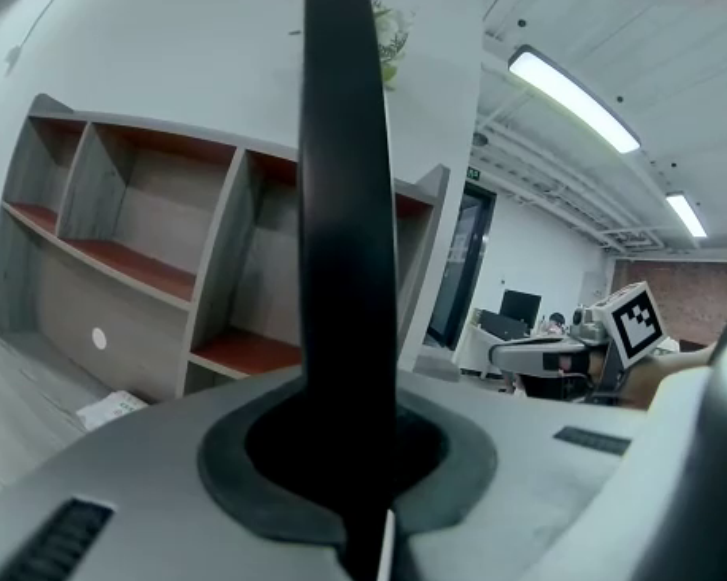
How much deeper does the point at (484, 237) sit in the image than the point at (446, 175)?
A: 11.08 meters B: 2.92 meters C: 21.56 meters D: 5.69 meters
B
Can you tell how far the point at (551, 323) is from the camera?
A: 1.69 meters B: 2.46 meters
B
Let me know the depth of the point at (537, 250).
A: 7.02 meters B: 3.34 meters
B
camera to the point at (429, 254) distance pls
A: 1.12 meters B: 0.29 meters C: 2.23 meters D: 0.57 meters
B
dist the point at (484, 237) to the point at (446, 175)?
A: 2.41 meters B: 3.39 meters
B
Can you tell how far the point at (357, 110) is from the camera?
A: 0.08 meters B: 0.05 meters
B
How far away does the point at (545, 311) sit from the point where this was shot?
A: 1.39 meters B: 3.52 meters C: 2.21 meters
B
